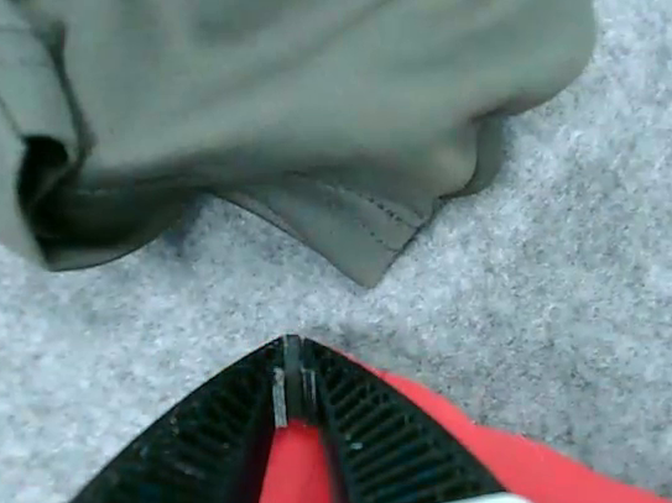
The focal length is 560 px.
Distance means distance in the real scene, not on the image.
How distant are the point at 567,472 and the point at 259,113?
103mm

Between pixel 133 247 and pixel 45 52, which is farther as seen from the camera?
pixel 133 247

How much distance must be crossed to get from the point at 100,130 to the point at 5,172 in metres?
0.015

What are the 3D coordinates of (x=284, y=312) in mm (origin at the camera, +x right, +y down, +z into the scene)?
(-12, 14, 126)

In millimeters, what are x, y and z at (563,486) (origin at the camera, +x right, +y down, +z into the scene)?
(51, 52, 126)

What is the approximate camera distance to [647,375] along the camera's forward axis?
13.8 cm

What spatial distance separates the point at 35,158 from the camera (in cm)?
8.0

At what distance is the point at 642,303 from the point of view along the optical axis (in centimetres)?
13.8

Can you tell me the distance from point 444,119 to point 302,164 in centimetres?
2.4

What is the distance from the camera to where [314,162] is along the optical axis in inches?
3.71

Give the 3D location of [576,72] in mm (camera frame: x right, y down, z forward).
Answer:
(41, -30, 97)

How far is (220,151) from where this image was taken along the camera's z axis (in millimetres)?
89

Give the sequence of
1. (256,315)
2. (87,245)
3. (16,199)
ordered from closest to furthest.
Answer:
(16,199), (87,245), (256,315)

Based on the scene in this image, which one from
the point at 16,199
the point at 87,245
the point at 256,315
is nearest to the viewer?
the point at 16,199

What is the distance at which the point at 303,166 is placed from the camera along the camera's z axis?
0.095 m

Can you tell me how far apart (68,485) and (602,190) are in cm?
13.8

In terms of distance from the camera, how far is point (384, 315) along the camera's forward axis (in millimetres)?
129

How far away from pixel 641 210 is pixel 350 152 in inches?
3.29

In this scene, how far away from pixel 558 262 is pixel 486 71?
0.191 feet

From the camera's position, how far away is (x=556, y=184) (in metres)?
0.134

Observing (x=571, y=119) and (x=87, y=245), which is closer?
(x=87, y=245)

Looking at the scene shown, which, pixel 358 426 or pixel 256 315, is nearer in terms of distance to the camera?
pixel 358 426

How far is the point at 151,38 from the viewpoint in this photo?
0.087 meters
